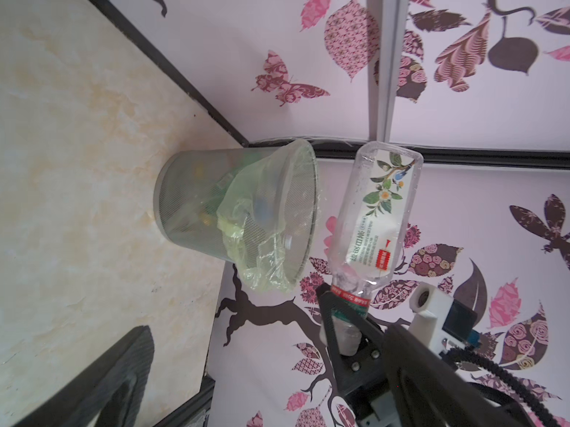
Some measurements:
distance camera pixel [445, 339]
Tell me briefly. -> Roughly 25.0 centimetres.
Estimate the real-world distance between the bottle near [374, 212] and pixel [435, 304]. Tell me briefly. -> Around 10.2 centimetres, point to point.
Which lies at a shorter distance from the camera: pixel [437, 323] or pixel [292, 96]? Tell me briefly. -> It's pixel [437, 323].
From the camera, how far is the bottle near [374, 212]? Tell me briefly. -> It's roughly 25.5 centimetres from the lens.
